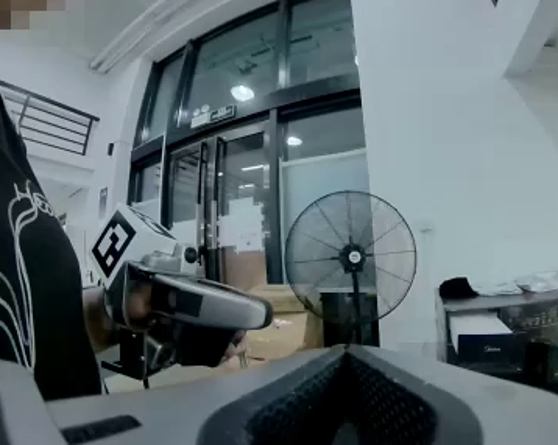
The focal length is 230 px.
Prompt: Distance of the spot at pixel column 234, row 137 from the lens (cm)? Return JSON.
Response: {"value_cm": 266.9}

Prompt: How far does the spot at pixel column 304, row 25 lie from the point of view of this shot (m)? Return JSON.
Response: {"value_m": 2.652}

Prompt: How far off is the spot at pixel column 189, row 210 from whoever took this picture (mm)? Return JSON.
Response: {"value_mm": 2909}

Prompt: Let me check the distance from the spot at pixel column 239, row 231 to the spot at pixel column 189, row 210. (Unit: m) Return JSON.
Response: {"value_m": 0.812}

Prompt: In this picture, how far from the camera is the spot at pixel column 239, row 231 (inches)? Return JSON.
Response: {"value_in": 98.9}

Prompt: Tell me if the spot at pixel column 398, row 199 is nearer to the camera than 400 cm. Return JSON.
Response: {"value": true}

